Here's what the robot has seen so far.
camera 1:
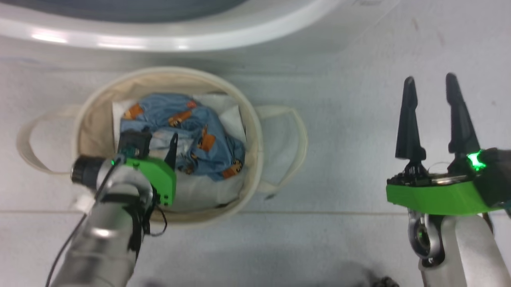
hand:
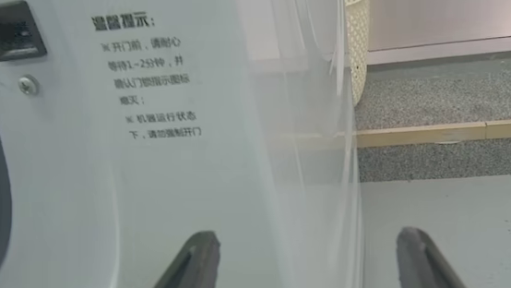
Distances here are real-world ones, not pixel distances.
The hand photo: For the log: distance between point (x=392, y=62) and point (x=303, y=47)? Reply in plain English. The segment joining point (x=392, y=62) and point (x=303, y=47) has a length of 85.4 centimeters.
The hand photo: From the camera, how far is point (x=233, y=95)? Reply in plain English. The distance between the lens and point (x=233, y=95) is 16.9 centimeters.
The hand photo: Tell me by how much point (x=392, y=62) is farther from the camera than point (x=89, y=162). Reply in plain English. The additional distance from the camera to point (x=392, y=62), beyond point (x=89, y=162), is 84.2 centimeters.
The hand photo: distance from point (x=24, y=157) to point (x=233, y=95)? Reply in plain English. From point (x=24, y=157) to point (x=233, y=95) it is 12.3 centimeters.
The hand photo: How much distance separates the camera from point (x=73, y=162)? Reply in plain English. From where the picture was taken, point (x=73, y=162) is about 22.3 centimeters away.
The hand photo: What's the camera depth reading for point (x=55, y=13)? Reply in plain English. Seen from the camera, point (x=55, y=13) lies at a depth of 18.7 centimeters.
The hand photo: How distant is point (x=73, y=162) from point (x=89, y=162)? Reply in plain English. The distance separating point (x=89, y=162) and point (x=73, y=162) is roughly 1.0 centimeters.
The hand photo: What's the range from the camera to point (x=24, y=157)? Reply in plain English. Looking through the camera, point (x=24, y=157) is about 23.1 centimeters away.
